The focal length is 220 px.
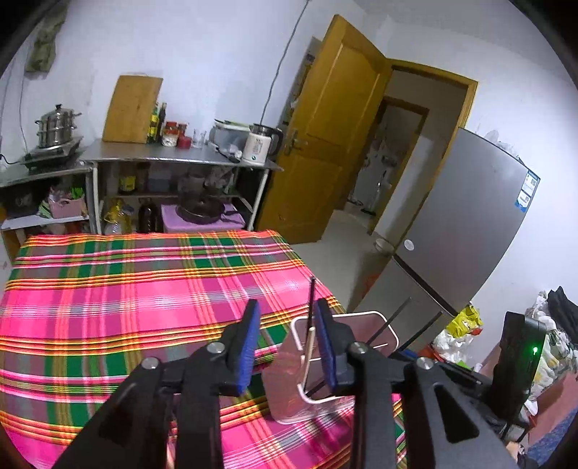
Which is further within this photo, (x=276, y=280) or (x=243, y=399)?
(x=276, y=280)

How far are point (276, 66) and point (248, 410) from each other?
6.117ft

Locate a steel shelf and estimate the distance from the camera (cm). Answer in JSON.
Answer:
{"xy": [180, 156], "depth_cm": 100.0}

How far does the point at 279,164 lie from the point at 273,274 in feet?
3.627

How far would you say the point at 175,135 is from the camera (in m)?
1.140

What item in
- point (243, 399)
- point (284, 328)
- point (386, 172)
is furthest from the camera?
point (386, 172)

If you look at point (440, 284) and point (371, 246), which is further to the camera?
point (371, 246)

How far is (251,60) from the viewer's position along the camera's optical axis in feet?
3.706

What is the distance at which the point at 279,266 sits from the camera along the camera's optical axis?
543 mm

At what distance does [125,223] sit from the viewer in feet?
3.958

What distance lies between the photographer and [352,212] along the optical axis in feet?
11.648

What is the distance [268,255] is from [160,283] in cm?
28.4

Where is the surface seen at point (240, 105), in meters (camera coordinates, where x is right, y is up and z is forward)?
(-0.325, 1.020, 1.332)

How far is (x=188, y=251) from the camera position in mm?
477

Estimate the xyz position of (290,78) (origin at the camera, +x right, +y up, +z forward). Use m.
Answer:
(0.040, 1.322, 1.364)

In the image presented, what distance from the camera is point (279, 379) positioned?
0.247m

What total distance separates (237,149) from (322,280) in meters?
1.162

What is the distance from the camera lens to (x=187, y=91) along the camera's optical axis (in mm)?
1067

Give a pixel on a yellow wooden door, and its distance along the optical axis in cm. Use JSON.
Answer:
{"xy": [335, 126], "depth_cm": 147.1}
